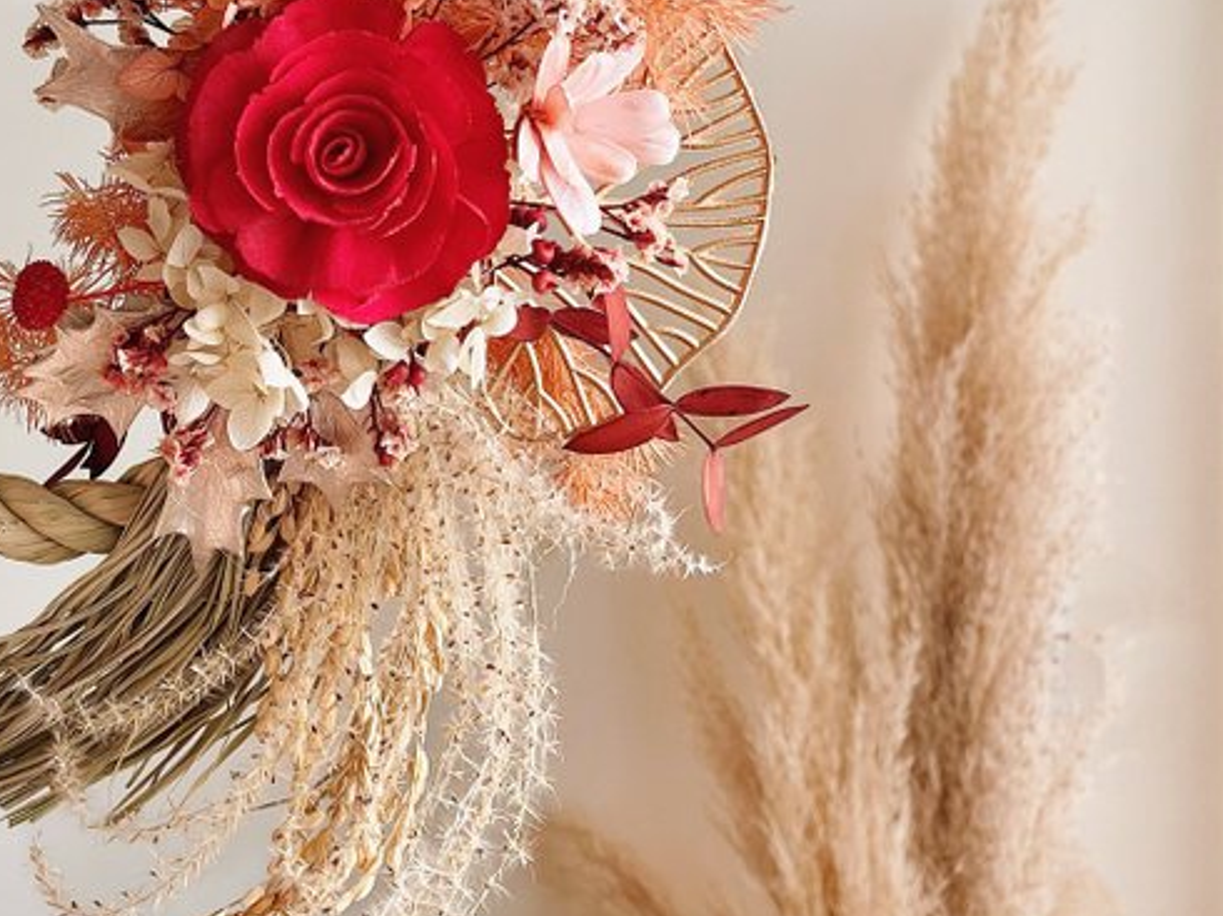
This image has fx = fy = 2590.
<question>How far back from the lens is the dried flower arrangement at pixel x=303, y=225?</question>
<answer>approximately 574 millimetres</answer>
<question>What's the range from the camera to the red preserved rose at pixel x=345, y=153?</question>
<answer>approximately 568 millimetres</answer>
<question>Length of the straight line joining the red preserved rose at pixel x=345, y=153 and the dried flower arrangement at pixel x=303, y=225?</question>
<answer>approximately 19 millimetres</answer>
<question>Which of these is closer to the viewer: the surface at x=126, y=590 or the surface at x=353, y=38?</question>
<answer>the surface at x=353, y=38</answer>
<question>What is the depth value of the surface at x=200, y=480?</question>
<answer>approximately 613 millimetres</answer>
<question>How much distance lies between the surface at x=200, y=480 and the surface at x=126, y=590, point to point?</question>
<answer>approximately 74 millimetres</answer>
<question>What's the camera depth reading for the surface at x=270, y=590?</question>
<answer>approximately 672 millimetres</answer>
